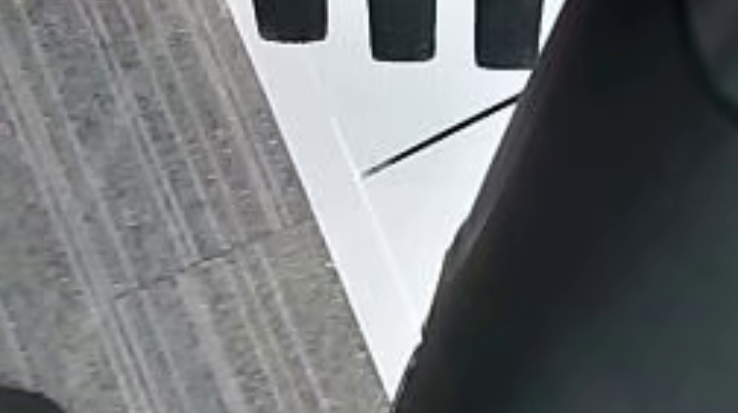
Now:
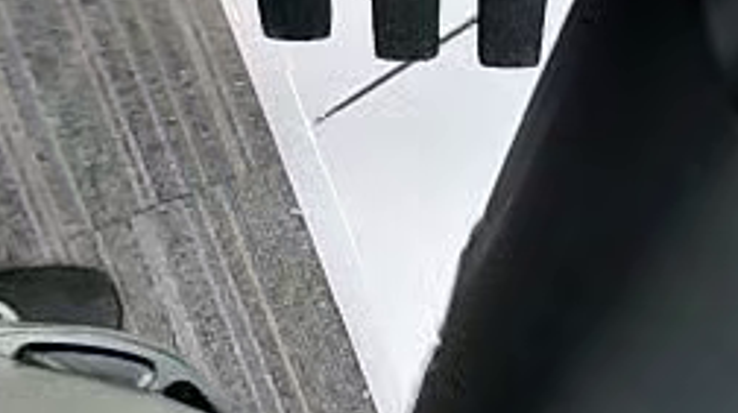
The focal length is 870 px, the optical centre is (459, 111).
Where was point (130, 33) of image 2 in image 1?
[168, 95]
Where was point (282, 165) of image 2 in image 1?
[315, 219]
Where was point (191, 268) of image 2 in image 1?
[234, 324]
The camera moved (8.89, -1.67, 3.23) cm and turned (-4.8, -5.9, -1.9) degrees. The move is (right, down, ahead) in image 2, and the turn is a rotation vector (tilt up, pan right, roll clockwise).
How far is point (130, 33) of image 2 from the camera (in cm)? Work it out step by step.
In image 1: (168, 95)
Lens distortion: small
Corrected for the turn = (168, 95) rotated by (4.8, 5.9, 1.9) degrees = (265, 15)
Shift in x = 265 − 130 = 135 px
Pixels from centre = 265 − 459 = -194 px
Depth = (focal length × move right − pixels from centre × move ahead) ÷ shift = (870 × 8.89 − (-194) × 3.23) ÷ 135 = (7734.3 − (-626.62)) ÷ 135 = 8360.92 ÷ 135 = 61.9 cm
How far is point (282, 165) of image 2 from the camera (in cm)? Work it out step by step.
In image 1: (315, 219)
Lens distortion: small
Corrected for the turn = (315, 219) rotated by (4.8, 5.9, 1.9) degrees = (404, 141)
Shift in x = 404 − 282 = 122 px
Pixels from centre = 404 − 459 = -55 px
Depth = (focal length × move right − pixels from centre × move ahead) ÷ shift = (870 × 8.89 − (-55) × 3.23) ÷ 122 = (7734.3 − (-177.65)) ÷ 122 = 7911.95 ÷ 122 = 64.9 cm
